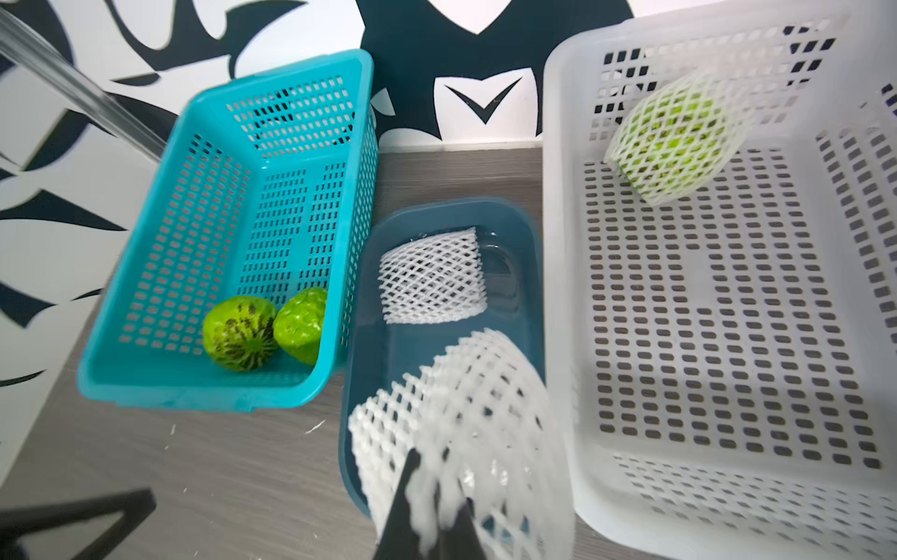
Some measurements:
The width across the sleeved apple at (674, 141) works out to 8.1 cm.
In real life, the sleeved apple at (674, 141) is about 12.0 cm long.
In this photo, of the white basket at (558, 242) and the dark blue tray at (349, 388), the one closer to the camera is the white basket.
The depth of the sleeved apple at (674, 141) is 25.1 cm.
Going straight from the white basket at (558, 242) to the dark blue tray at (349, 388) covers 18.7 cm.
